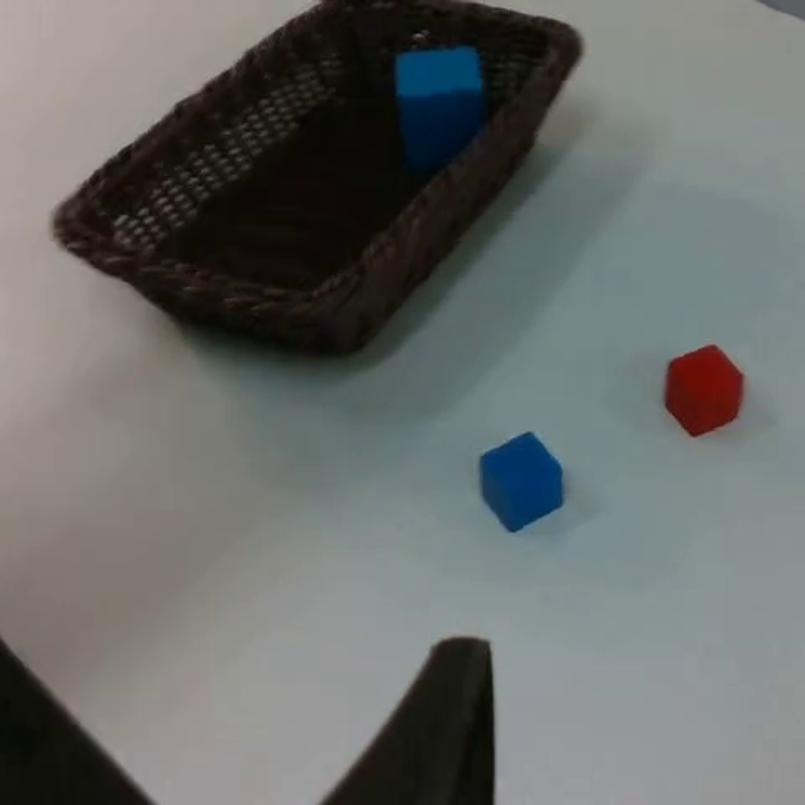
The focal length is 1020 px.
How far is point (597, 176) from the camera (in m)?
0.653
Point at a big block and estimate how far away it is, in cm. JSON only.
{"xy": [440, 104], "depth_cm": 60.4}
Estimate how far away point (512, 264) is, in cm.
59.9
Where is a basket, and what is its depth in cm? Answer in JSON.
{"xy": [203, 277], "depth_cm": 49.8}
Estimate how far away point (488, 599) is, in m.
0.447
